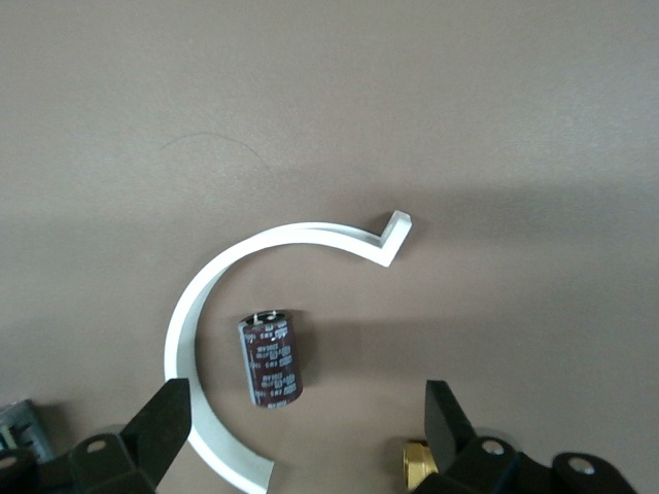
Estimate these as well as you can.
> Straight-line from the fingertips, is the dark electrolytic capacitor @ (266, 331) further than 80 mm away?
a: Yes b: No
b
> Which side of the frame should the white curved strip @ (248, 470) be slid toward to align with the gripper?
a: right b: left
a
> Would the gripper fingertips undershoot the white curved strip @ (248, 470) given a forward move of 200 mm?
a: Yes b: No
b
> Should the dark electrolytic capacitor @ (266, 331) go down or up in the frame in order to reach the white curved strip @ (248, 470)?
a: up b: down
b
